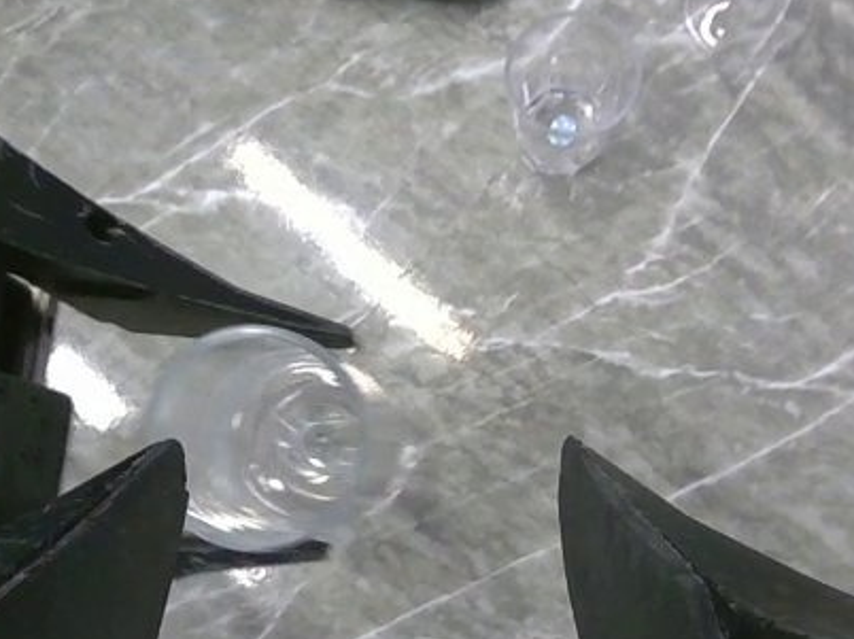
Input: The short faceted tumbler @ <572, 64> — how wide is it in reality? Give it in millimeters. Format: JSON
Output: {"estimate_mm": 71}
